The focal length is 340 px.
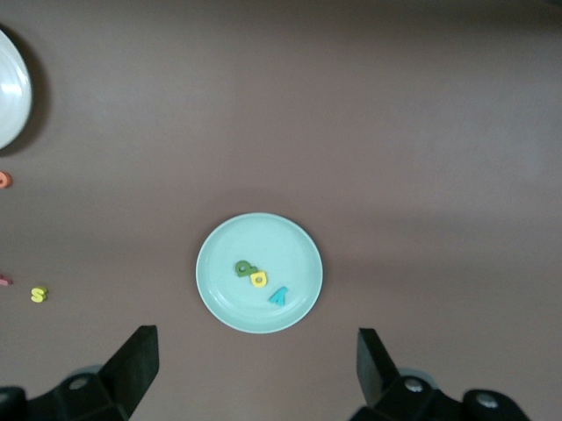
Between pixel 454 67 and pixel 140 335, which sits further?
pixel 454 67

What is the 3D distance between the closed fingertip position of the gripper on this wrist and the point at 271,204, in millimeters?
381

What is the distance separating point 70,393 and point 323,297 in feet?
1.618

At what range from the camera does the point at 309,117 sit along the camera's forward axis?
51.3 centimetres

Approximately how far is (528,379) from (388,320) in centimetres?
27.9

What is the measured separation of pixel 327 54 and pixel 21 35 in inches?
17.50

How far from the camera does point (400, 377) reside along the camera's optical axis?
110 millimetres

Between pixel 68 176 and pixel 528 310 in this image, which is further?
pixel 528 310

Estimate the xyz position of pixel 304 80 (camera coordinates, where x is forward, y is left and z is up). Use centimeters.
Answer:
(50.4, -3.1, 19.6)

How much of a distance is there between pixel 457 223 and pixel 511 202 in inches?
3.62

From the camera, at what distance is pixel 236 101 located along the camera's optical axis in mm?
509

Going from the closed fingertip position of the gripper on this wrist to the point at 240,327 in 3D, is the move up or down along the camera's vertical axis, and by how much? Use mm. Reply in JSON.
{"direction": "down", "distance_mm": 130}

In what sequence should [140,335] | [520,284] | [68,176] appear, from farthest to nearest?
[520,284], [68,176], [140,335]

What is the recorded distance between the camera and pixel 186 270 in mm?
558

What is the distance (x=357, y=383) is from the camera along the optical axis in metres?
0.597

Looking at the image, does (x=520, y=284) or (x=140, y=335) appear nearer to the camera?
(x=140, y=335)

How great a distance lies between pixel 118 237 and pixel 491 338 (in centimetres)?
65.2

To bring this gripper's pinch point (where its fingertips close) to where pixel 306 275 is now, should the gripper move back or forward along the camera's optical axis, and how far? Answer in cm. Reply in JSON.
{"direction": "forward", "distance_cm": 38.9}

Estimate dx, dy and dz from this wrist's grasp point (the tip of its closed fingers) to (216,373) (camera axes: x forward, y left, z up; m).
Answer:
(0.428, 0.106, -0.223)

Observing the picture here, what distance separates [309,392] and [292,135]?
446 millimetres

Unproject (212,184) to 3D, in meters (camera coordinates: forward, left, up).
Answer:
(0.532, 0.111, 0.043)

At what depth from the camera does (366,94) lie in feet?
1.667

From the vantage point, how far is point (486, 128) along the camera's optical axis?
0.518m

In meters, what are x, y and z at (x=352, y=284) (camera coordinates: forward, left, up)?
(0.563, -0.115, -0.121)

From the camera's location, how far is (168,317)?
57.3 centimetres

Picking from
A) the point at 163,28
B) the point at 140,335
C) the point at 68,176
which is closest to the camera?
the point at 140,335

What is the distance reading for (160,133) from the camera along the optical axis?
1.695 feet
